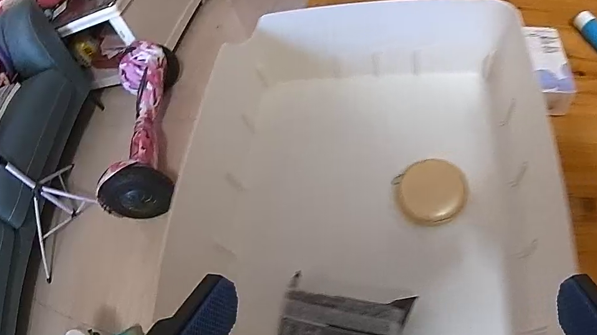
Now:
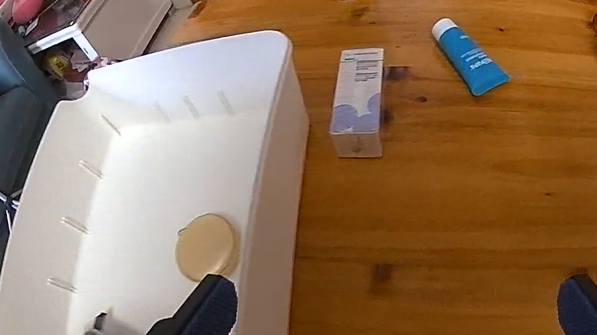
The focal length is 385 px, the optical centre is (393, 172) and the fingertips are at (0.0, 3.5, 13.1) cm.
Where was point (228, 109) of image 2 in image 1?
[415, 69]
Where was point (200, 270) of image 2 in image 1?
[434, 213]
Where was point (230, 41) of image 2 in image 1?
[432, 3]
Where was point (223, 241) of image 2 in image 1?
[454, 183]
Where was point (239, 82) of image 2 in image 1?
[442, 43]
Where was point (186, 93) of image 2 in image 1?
[375, 50]
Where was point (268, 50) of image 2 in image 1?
[485, 17]
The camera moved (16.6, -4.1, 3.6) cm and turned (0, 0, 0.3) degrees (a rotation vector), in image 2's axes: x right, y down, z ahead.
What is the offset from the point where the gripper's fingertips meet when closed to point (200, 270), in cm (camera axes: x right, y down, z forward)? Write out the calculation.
Match in image 1: (434, 213)
Lens distortion: too large to triangulate
Estimated depth: about 24.2 cm
Right of the camera: about -13.7 cm
Down from the camera: about 7.0 cm
Offset = (right, down, depth) - fingertips = (-13.7, 7.0, 24.2) - (0.0, 3.5, 13.1) = (-13.7, 3.5, 11.1) cm
Would closing now pinch that exact spot? no
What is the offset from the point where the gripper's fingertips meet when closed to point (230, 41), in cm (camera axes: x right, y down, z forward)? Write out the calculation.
Match in image 1: (432, 3)
Lens distortion: too large to triangulate
Estimated depth: about 25.2 cm
Right of the camera: about -11.9 cm
Down from the camera: about -9.6 cm
Offset = (right, down, depth) - fingertips = (-11.9, -9.6, 25.2) - (0.0, 3.5, 13.1) = (-11.9, -13.1, 12.1) cm
Would closing now pinch that exact spot? no
